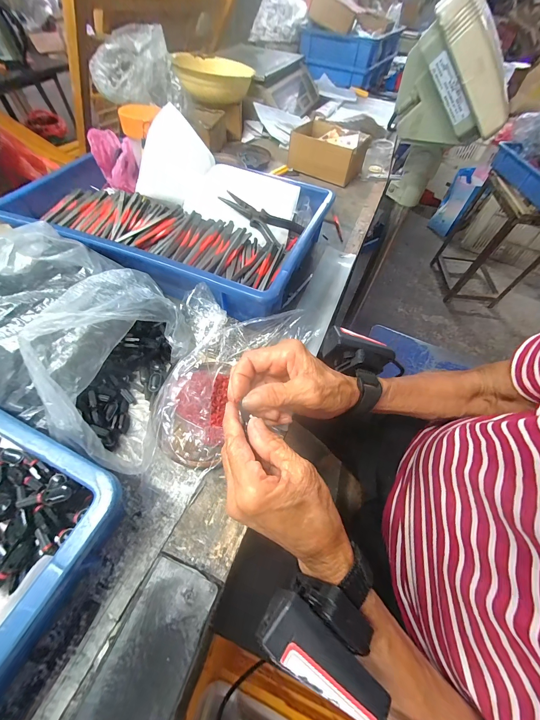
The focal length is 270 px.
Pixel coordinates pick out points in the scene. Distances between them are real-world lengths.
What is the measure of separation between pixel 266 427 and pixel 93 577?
7.41 inches

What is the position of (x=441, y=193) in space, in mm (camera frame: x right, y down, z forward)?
(1082, -1046, 1718)

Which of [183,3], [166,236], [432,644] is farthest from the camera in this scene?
[183,3]

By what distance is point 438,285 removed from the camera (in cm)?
142.6

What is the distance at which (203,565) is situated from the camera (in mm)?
232

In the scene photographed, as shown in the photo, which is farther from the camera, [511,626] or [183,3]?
[183,3]

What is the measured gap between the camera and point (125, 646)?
195 mm

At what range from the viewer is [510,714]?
0.17 metres

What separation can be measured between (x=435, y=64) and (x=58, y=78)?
1.99 metres

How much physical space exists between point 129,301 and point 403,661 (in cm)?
35.1

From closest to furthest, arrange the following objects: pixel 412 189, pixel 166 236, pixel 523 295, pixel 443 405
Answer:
pixel 443 405 → pixel 166 236 → pixel 412 189 → pixel 523 295

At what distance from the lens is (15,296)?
0.809ft

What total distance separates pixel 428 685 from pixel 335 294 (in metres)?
0.39

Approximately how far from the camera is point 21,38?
1238 millimetres

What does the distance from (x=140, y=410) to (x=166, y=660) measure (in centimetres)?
20.4

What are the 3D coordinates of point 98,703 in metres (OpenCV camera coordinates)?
(-0.113, 0.227, 0.181)

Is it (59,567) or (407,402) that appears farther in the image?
(407,402)

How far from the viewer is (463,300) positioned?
1347 millimetres

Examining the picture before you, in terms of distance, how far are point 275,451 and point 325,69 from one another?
136.6 cm

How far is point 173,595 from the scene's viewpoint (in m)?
0.21

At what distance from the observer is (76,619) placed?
210 mm

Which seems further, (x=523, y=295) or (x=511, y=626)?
(x=523, y=295)

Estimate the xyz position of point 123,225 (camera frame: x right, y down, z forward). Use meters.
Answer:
(-0.203, -0.186, 0.378)
